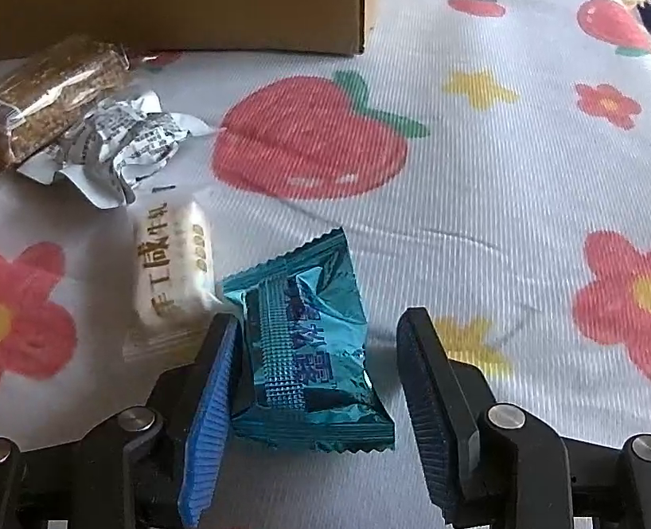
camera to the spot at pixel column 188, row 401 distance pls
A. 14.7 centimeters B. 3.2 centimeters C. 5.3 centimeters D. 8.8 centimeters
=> D
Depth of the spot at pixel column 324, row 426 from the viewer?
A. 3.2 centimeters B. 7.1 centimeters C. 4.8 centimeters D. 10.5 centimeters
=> D
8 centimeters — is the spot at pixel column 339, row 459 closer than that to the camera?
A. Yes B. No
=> B
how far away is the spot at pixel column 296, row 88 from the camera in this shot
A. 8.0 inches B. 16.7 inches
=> A
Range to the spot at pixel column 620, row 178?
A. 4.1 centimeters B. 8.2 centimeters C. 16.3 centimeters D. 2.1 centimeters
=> C
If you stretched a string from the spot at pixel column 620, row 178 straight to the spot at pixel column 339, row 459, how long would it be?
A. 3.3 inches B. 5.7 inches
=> B
